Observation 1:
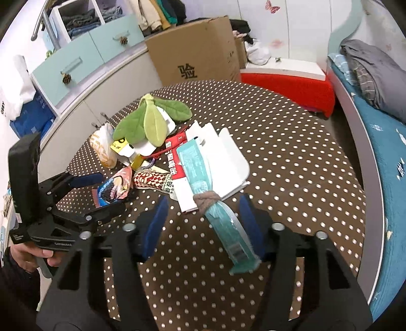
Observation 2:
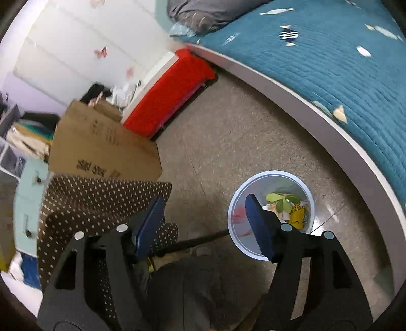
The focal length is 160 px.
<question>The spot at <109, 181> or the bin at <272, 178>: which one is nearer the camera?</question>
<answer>the spot at <109, 181></answer>
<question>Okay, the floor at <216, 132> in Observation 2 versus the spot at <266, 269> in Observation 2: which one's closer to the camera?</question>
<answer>The spot at <266, 269> in Observation 2 is the nearer one.</answer>
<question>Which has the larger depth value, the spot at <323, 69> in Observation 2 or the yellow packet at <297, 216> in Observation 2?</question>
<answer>My answer is the yellow packet at <297, 216> in Observation 2.</answer>
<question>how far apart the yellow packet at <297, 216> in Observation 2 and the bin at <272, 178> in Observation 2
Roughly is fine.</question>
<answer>Somewhere around 20 cm.</answer>
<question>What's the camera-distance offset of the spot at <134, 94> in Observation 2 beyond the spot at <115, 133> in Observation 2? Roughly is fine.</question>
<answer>Around 18 cm, I think.</answer>
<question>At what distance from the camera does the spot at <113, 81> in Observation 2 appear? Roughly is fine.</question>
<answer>It's 114 cm away.</answer>
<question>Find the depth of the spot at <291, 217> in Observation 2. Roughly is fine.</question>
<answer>Depth: 47 cm.</answer>
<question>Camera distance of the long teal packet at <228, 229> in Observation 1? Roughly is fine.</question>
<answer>Depth: 12 cm.</answer>
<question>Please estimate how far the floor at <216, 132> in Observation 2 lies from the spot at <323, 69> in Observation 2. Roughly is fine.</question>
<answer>The distance is about 76 cm.</answer>
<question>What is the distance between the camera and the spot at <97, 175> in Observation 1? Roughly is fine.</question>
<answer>21 cm from the camera.</answer>
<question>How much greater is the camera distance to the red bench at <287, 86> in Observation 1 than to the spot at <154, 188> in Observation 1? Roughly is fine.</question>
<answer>Close to 79 cm.</answer>
